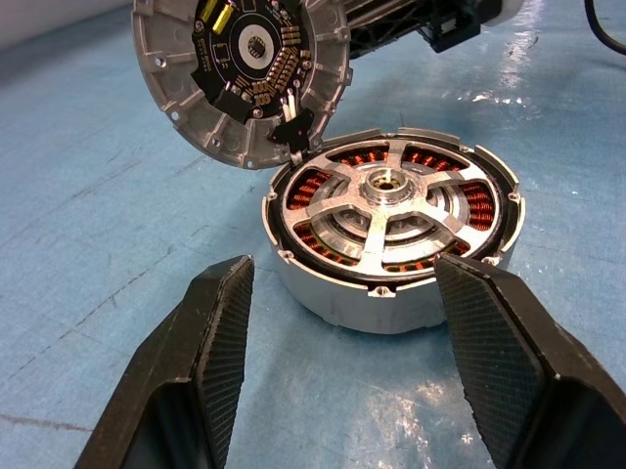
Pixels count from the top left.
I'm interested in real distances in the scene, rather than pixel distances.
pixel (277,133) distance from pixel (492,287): 0.108 metres
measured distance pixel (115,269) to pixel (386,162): 0.131 metres
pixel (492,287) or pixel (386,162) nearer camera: pixel (492,287)
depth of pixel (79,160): 0.260 metres
